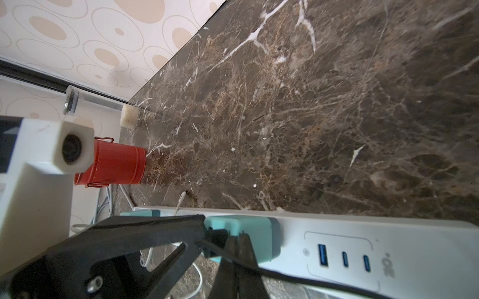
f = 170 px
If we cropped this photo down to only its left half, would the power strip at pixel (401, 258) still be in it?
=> no
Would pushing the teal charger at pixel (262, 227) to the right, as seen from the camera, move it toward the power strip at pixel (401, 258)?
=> yes
